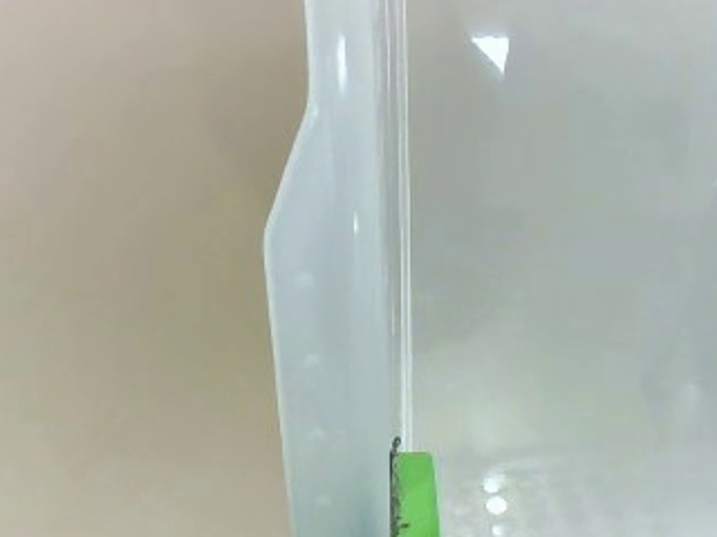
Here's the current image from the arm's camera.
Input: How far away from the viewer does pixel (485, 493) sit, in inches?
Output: 9.7 inches
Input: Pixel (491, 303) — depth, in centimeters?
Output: 21.8 centimeters
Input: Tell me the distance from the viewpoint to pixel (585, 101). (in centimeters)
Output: 19.2 centimeters
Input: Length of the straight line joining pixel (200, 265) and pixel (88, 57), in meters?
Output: 0.071 meters
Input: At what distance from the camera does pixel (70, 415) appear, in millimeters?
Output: 276 millimeters
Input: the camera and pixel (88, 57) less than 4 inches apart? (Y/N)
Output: N
